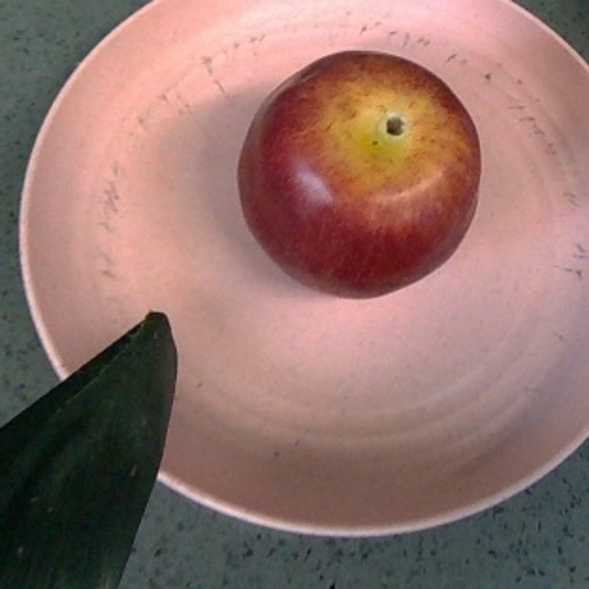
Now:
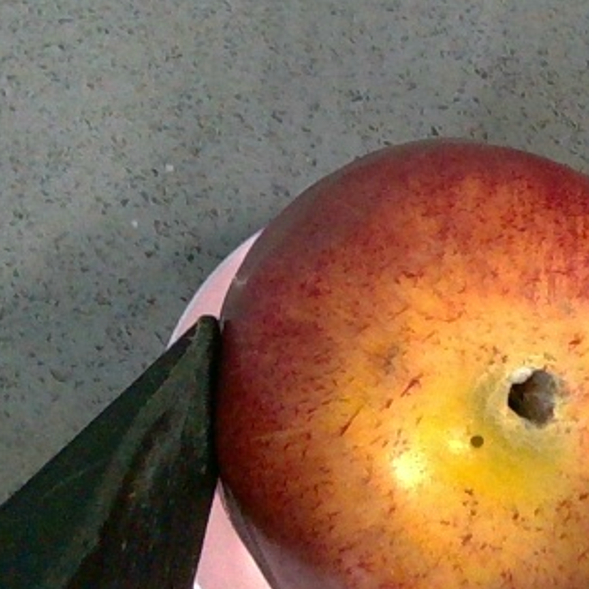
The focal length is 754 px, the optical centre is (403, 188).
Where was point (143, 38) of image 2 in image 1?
out of view
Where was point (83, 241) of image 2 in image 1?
out of view
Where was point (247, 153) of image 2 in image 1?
out of view
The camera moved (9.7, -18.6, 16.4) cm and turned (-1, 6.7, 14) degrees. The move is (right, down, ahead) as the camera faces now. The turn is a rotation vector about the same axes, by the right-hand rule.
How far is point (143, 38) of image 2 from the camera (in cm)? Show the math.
Match in image 1: out of view, so can't triangulate
Depth by eye ≈ 28.4 cm
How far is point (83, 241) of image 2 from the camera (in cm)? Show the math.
Match in image 1: out of view, so can't triangulate
Depth by eye ≈ 23.9 cm
